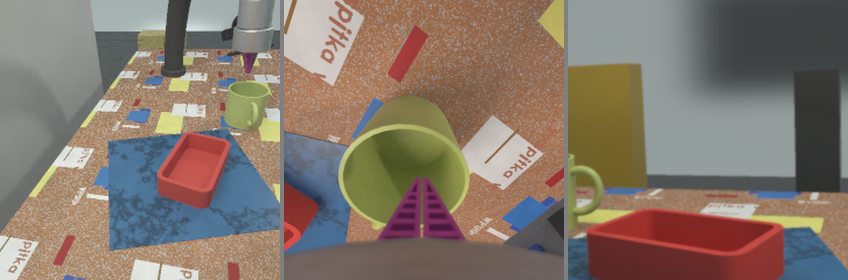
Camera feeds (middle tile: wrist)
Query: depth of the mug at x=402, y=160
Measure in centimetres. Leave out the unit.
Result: 20.5
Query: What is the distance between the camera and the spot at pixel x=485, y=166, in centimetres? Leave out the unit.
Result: 21.7
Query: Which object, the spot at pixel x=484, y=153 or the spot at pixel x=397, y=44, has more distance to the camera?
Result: spot at pixel x=484, y=153
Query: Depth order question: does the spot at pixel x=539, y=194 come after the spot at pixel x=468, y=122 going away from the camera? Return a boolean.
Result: true
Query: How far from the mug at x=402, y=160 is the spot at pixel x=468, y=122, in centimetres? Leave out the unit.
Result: 8.8
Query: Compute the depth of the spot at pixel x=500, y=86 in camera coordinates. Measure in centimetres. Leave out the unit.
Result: 17.5
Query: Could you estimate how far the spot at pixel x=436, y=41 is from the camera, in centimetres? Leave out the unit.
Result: 15.6
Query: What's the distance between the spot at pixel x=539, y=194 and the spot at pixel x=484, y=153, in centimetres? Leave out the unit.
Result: 11.2
